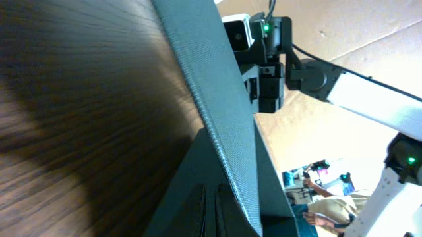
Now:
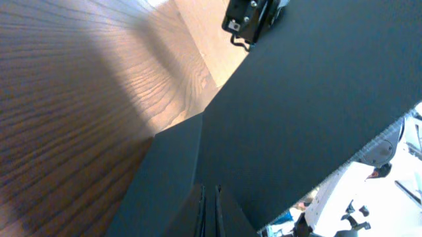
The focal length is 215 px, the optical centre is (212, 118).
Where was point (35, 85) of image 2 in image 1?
[106, 80]
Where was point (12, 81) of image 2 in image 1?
[90, 75]
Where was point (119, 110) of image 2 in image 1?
[168, 109]
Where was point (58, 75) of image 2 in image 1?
[122, 72]
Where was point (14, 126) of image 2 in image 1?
[91, 114]
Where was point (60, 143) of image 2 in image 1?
[124, 134]
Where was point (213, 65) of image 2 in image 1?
hidden
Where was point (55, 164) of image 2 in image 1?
[120, 153]
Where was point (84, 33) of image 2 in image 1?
[140, 37]
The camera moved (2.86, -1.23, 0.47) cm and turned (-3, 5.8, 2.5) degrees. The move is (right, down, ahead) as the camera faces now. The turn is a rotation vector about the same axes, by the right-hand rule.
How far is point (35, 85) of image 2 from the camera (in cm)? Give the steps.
Same point in image 1: (106, 80)
Lens distortion: small
With the camera's turn undone = (106, 80) rotated by (3, -5.8, -2.5) degrees = (74, 71)
Shift in x = 74 − 35 = 39 px
Pixels from centre = 74 − 212 = -138 px
Depth = (focal length × move right − pixels from centre × move ahead) / shift = (215 × 2.86 − (-138) × 0.47) / 39 = (614.9 − (-64.86)) / 39 = 679.76 / 39 = 17.4 cm
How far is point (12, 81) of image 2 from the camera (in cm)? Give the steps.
Same point in image 1: (90, 75)
Lens distortion: small
With the camera's turn undone = (90, 75) rotated by (3, -5.8, -2.5) degrees = (55, 66)
Shift in x = 55 − 12 = 43 px
Pixels from centre = 55 − 212 = -157 px
Depth = (focal length × move right − pixels from centre × move ahead) / shift = (215 × 2.86 − (-157) × 0.47) / 43 = (614.9 − (-73.79)) / 43 = 688.69 / 43 = 16.0 cm
